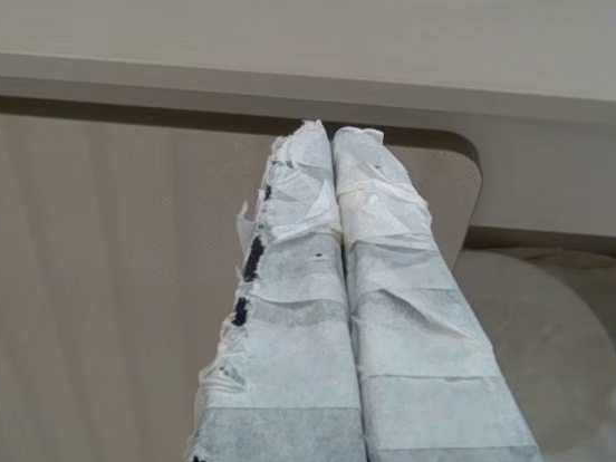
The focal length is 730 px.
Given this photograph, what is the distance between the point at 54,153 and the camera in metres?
0.380

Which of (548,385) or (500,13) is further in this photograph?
(548,385)

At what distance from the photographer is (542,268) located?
0.865 metres

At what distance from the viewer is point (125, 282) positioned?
0.453 m

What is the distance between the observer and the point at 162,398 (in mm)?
551

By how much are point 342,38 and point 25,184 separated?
191 millimetres

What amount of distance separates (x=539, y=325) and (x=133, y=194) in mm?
535

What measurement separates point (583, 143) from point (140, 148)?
0.749 feet

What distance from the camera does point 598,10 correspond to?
0.413 metres

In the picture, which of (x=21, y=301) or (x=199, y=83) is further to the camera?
(x=21, y=301)

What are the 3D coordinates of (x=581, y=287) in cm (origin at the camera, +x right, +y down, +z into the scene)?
(31.3, 6.3, 85.6)

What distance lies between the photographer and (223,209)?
1.328 feet

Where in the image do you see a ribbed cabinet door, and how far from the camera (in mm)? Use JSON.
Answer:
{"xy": [1, 323], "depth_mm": 489}

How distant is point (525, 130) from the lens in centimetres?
37.2

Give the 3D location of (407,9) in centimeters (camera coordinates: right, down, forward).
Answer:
(5.4, -12.1, 39.5)

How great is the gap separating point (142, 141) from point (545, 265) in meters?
0.624

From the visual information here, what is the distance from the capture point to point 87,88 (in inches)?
14.06
